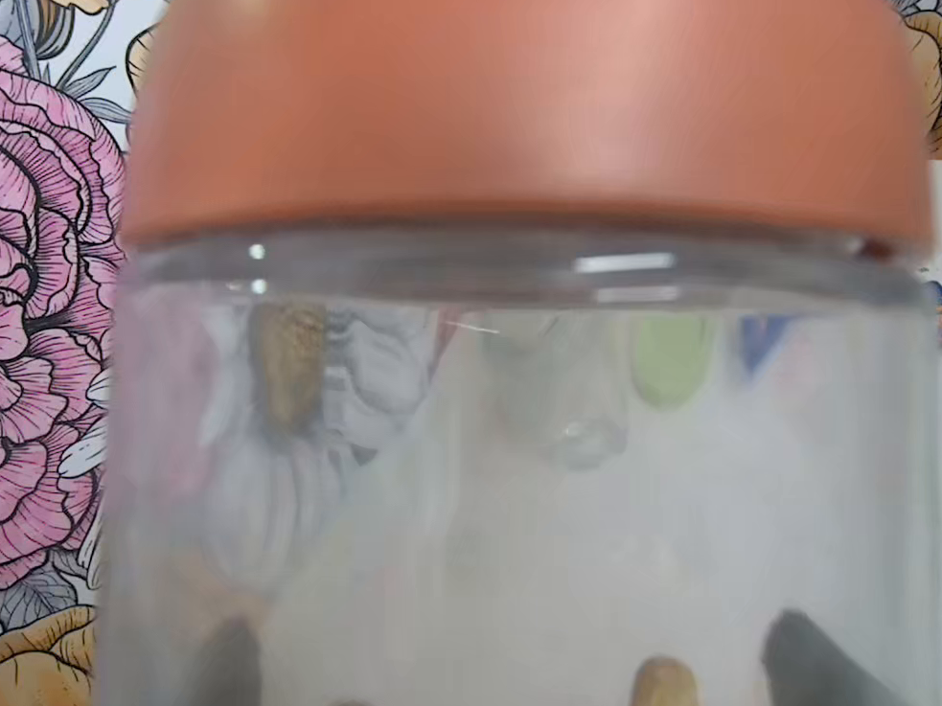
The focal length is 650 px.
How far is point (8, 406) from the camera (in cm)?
42.0
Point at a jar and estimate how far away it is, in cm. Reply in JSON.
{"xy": [495, 395], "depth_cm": 5.5}
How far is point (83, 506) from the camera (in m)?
0.457
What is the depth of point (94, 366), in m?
0.450
